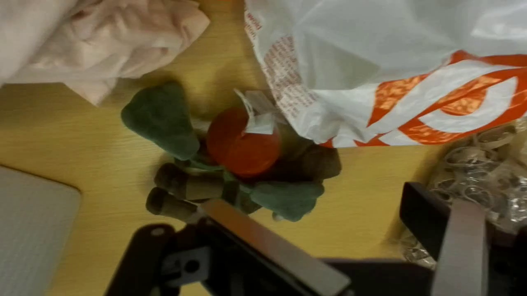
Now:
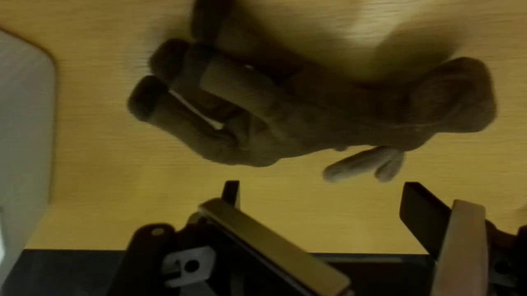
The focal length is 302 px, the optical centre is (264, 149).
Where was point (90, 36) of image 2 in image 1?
[110, 177]
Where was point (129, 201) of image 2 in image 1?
hidden
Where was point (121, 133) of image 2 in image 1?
[118, 229]
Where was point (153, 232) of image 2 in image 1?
on the gripper
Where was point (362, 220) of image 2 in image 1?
hidden
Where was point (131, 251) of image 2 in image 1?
on the gripper
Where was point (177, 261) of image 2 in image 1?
on the gripper
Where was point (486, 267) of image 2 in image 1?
on the gripper
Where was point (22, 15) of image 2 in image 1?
[69, 170]
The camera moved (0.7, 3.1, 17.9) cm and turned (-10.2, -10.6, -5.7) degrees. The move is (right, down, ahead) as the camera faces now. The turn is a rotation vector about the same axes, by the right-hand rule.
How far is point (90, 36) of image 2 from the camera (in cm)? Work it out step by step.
Same point in image 1: (110, 177)
Lens distortion: small
Corrected for the turn = (110, 177) rotated by (10.2, 10.6, 5.7) degrees = (175, 111)
Disparity in x = 175 - 90 = 85 px
Pixels from centre = 175 - 264 = -89 px
Depth = (focal length * move right - pixels from centre * move ahead) / disparity = (302 * 0.7 - (-89) * 17.9) / 85 = (211.4 - (-1593.1)) / 85 = 1804.5 / 85 = 21.2 cm
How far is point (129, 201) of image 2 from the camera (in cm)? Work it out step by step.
Same point in image 1: hidden, so can't triangulate
Estimated depth ≈ 38.0 cm
